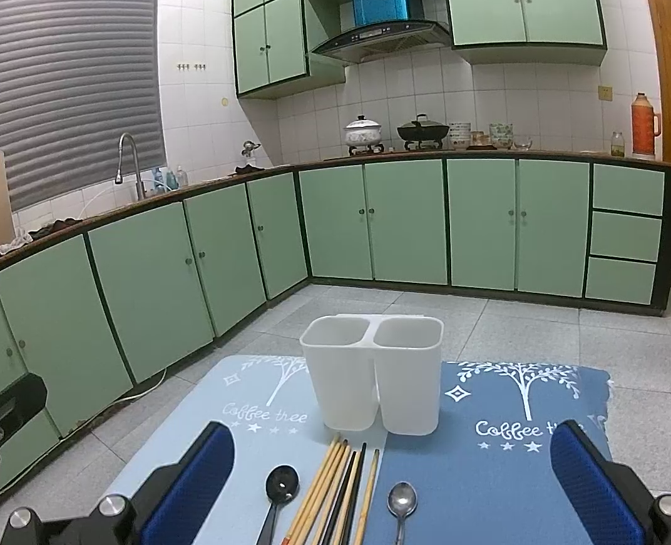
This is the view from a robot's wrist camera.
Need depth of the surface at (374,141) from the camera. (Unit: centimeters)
228.7 cm

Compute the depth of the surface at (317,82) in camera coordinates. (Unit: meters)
2.501 m

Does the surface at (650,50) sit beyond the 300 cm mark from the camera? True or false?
false

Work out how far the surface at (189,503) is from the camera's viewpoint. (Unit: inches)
3.1 in

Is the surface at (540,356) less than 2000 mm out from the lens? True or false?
true

